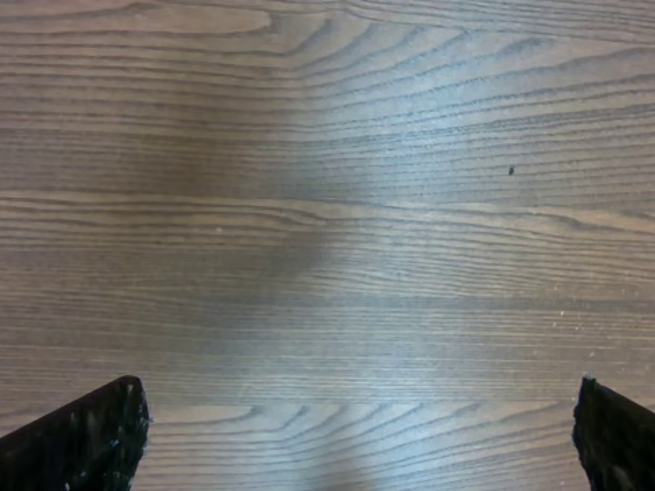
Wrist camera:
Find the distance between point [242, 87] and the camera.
~304 millimeters
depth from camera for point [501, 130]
~311 millimeters
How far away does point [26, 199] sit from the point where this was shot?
~319 millimeters
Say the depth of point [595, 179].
~319 millimeters
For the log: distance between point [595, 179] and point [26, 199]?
~408 millimeters
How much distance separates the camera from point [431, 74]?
~303 millimeters
